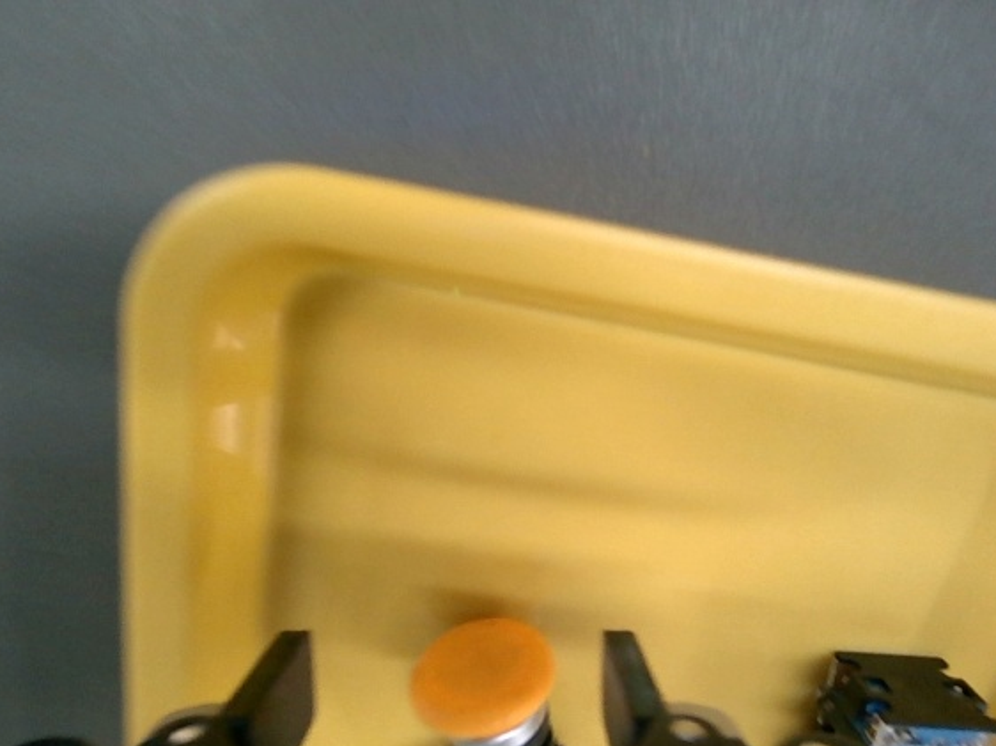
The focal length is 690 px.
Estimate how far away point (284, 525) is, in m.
0.19
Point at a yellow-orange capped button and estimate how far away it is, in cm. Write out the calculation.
Location: (482, 677)
Edge pixels: (411, 684), (556, 674)
Size in pixels = sqrt((556 - 411)**2 + (684 - 674)**2) = 145 px
True size ~ 3.8 cm
Depth = focal length * true size / size in pixels = 690 * 3.8 / 145 = 18.1 cm
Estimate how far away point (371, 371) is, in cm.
17.2
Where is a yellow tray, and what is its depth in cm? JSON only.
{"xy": [445, 357], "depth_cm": 17.0}
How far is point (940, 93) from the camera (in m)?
0.15
